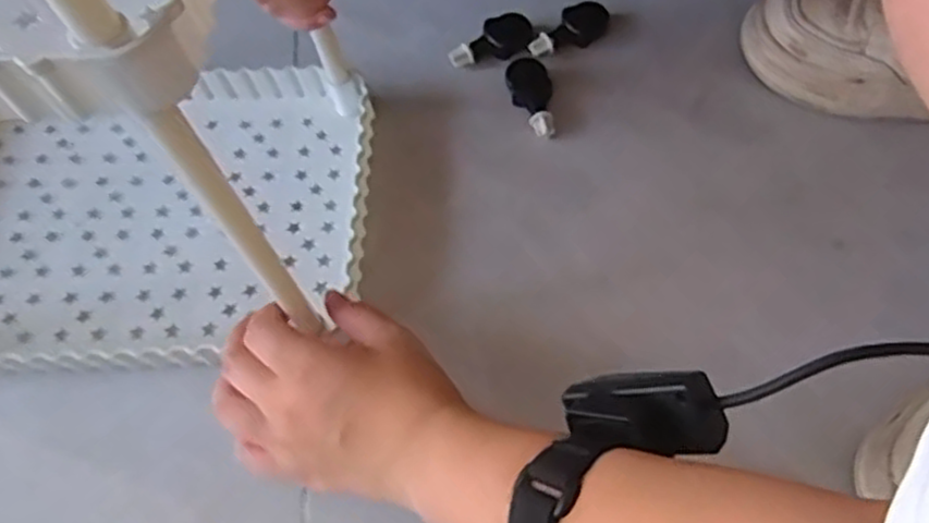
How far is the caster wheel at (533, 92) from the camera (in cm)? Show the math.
Edge pixels: (519, 57), (549, 138)
Actual size ≈ 6.0 cm
Size in pixels = √((549 − 519)² + (138 − 57)²) = 86 px
Focal length ≈ 780 px
Distance = focal length × actual size / size in pixels = 780 × 6.0 / 86 = 54.4 cm
